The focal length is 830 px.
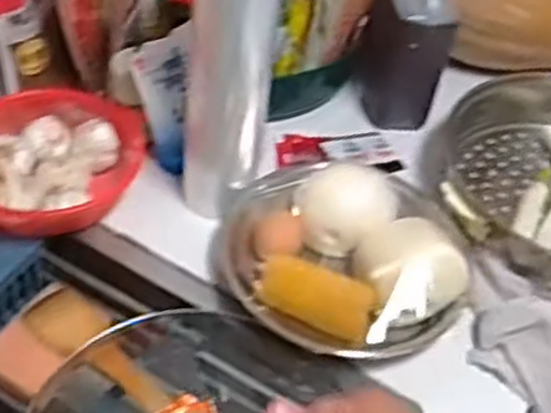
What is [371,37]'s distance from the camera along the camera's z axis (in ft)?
2.874

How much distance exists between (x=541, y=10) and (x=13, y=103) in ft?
1.844

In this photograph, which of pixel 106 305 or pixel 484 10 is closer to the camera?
pixel 106 305

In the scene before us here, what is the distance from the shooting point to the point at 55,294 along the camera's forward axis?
2.503 feet

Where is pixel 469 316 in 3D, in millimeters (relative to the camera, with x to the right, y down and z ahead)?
(167, 95, 738)

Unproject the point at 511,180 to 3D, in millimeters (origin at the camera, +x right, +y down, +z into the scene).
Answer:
(240, -27, 869)

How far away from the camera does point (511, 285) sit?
74.1cm

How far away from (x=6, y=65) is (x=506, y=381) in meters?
0.531

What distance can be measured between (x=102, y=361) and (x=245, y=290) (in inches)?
5.69

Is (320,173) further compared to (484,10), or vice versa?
(484,10)

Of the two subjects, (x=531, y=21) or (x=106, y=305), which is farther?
(x=531, y=21)

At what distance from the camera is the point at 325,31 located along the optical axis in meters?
0.862

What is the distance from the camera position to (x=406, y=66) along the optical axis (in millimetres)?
854

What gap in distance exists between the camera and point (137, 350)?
79.3 cm

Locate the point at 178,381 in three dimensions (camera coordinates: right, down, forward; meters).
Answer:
(-0.090, 0.160, 0.764)

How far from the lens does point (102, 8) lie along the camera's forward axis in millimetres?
833

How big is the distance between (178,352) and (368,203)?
0.226 m

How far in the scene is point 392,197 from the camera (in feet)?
2.495

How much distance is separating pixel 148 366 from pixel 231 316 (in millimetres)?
112

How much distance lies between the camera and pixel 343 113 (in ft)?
3.031

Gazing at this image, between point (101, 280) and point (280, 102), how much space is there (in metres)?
0.278
